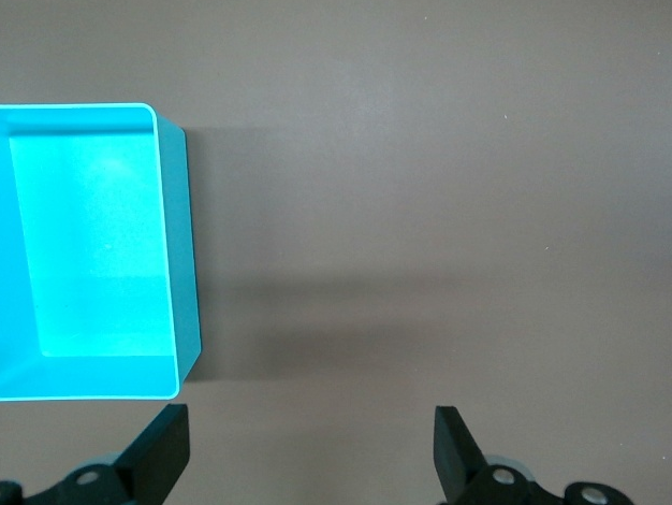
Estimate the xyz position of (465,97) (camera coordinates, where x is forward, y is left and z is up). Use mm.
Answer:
(503, -157, 188)

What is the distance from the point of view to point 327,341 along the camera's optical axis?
1.842ft

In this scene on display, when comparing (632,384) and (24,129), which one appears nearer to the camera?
(24,129)

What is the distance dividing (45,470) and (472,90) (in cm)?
78.8

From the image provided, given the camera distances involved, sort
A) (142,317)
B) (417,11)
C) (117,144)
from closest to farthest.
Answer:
(417,11) → (117,144) → (142,317)

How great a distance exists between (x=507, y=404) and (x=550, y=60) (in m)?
0.449

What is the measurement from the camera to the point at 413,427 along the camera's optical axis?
581mm

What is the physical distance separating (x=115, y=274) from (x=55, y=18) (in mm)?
314

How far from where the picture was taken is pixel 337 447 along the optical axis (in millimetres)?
590

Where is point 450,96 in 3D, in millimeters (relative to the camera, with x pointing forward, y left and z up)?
(503, -139, 189)

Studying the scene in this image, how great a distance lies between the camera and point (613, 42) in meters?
0.489

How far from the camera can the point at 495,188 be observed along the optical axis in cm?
52.1

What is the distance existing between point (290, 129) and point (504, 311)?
1.192ft

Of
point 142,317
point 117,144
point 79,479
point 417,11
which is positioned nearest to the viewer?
point 79,479

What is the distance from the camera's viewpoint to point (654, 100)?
499 mm

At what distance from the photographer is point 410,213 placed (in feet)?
1.735

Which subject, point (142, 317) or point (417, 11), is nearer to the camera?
point (417, 11)

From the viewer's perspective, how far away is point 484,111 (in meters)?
0.505

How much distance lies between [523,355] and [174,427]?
52.9cm

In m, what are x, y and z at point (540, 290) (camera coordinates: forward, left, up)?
(0.543, -0.270, -0.050)

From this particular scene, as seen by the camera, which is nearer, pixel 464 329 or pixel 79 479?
pixel 79 479

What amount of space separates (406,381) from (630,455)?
343 millimetres

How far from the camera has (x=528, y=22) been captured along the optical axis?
19.16 inches
